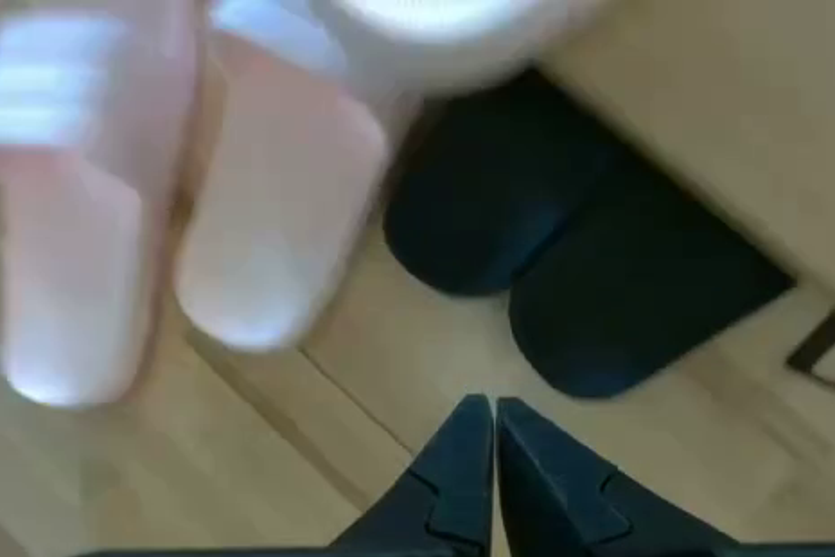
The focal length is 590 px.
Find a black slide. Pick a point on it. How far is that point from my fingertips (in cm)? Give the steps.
Where the fingertips would meet: at (509, 425), depth ~ 10.9 cm
Black slide: at (514, 155), depth ~ 26.6 cm
Ahead = object depth - fingertip depth = 26.6 - 10.9 = 15.7 cm
Right of the fingertips ~ 1.8 cm
Down from the fingertips ~ -9.6 cm
Straight-line distance = sqrt(ahead**2 + right**2 + down**2) = sqrt(15.7**2 + 1.8**2 + (-9.6)**2) = 18.5 cm
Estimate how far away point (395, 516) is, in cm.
6.3
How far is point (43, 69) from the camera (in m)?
0.282
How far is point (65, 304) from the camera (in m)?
0.323
